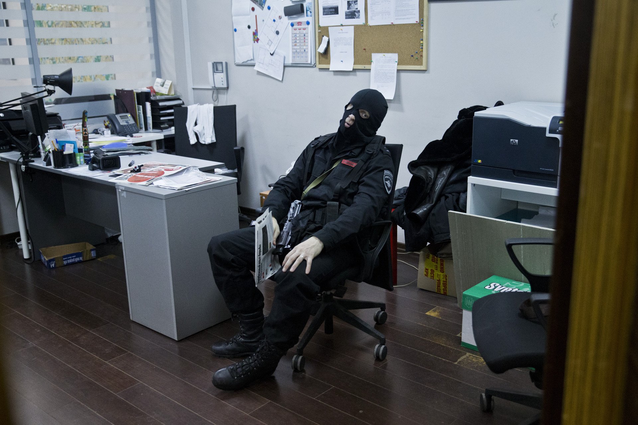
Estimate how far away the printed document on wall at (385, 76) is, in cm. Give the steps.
Opposite edges: (389, 53), (386, 99)
Physical span ≈ 30.7 cm
Apparent span = sqrt((389 - 386)^2 + (99 - 53)^2) = 46 px
Focal length ≈ 540 px
Depth = focal length * physical span / apparent span = 540 * 30.7 / 46 = 360.4 cm
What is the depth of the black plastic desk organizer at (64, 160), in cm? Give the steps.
Opposite edges: (51, 159), (76, 159)
Physical span ≈ 14.3 cm
Apparent span = 76 - 51 = 25 px
Depth = focal length * physical span / apparent span = 540 * 14.3 / 25 = 308.9 cm
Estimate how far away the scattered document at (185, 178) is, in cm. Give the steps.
Opposite edges: (150, 184), (221, 178)
Physical span ≈ 36.1 cm
Apparent span = sqrt((221 - 150)^2 + (184 - 178)^2) = 71 px
Depth = focal length * physical span / apparent span = 540 * 36.1 / 71 = 274.6 cm
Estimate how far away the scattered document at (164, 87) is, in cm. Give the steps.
Opposite edges: (152, 87), (173, 87)
Physical span ≈ 18.9 cm
Apparent span = 173 - 152 = 21 px
Depth = focal length * physical span / apparent span = 540 * 18.9 / 21 = 486.0 cm
